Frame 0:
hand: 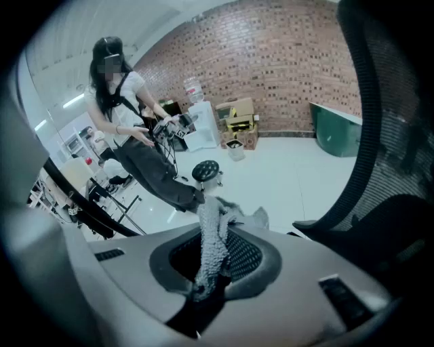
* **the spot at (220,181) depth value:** 4.5 ft.
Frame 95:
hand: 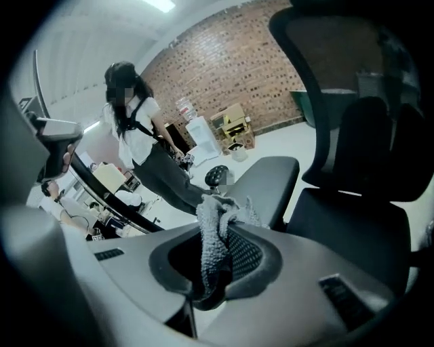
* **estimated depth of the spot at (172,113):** 7.0 ft.
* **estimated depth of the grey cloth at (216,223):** 0.3 ft.
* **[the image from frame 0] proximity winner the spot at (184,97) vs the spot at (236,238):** The spot at (236,238).
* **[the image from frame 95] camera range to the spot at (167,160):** 2.3 ft.
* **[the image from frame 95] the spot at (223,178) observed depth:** 4.2 ft.
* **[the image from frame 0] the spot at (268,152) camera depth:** 5.0 ft.
